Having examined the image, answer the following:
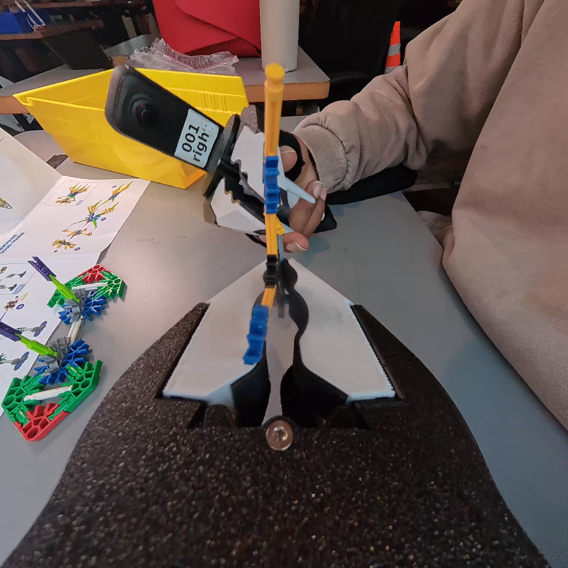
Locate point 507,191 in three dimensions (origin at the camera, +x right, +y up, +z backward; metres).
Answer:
(0.193, 0.080, -0.205)

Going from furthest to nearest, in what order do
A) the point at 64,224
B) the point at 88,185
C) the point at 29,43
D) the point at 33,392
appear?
the point at 29,43, the point at 88,185, the point at 64,224, the point at 33,392

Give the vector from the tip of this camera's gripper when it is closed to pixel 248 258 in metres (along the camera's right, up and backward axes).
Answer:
(-0.042, 0.016, -0.127)

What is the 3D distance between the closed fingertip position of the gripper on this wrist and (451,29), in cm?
31.5

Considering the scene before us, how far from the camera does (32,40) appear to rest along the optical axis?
210.2cm

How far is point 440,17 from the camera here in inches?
90.46

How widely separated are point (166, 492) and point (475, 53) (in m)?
0.390

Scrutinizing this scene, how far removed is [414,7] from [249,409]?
371.1cm

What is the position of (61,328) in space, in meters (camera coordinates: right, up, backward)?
(-0.210, -0.042, -0.225)

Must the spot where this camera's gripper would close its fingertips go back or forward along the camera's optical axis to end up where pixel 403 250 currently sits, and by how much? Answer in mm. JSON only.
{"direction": "forward", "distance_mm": 127}

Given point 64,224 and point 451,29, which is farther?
point 64,224

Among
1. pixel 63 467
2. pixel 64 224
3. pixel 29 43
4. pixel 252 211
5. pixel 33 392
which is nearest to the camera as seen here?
pixel 252 211

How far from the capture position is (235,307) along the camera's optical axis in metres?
0.095

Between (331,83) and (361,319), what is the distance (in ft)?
3.132

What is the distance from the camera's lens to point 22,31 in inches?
75.59

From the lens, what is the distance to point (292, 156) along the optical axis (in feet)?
0.654

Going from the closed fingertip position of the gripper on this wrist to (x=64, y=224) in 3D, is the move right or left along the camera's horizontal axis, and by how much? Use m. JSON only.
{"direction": "left", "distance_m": 0.302}

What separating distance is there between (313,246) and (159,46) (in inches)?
24.04

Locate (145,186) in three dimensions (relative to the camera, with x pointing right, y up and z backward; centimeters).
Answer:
(-22.5, 15.9, -38.8)

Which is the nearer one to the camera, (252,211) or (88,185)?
(252,211)

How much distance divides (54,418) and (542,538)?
314 mm

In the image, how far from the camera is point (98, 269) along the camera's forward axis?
0.265m

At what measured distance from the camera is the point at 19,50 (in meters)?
2.106

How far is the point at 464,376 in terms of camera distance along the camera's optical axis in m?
0.190

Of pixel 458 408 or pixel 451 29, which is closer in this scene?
pixel 458 408

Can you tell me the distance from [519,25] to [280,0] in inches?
21.04

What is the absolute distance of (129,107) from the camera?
17.6 centimetres
